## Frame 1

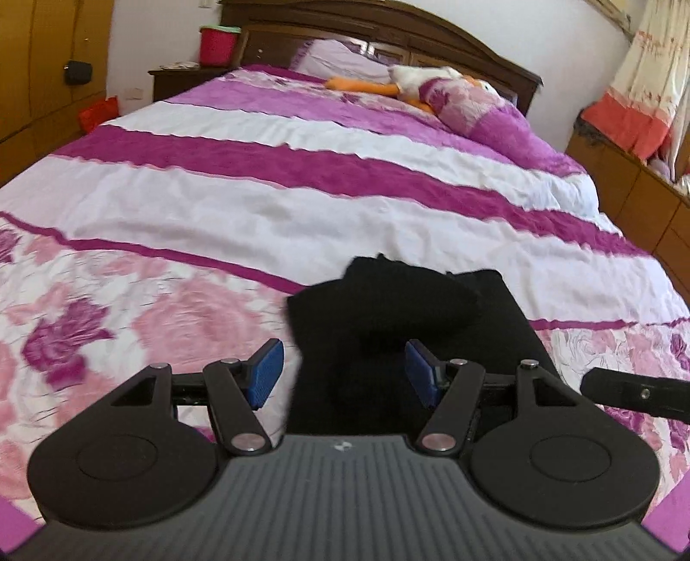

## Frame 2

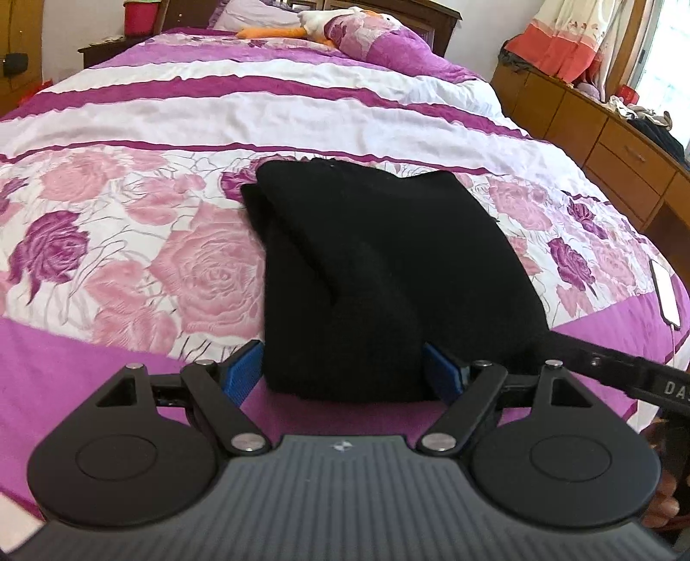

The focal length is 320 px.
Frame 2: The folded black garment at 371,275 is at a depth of 0.168m.
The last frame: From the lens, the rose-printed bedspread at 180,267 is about 0.217m away.
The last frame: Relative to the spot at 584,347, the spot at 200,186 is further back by 0.156m.
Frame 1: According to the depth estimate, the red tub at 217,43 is 1.375m from the camera.
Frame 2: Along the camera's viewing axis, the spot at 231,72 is 0.620m out.
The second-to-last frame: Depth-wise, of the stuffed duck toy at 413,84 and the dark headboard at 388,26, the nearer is the stuffed duck toy.
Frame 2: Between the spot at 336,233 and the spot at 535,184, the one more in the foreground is the spot at 336,233.
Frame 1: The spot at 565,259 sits 0.440m from the camera.
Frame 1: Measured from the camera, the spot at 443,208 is 0.484m away.
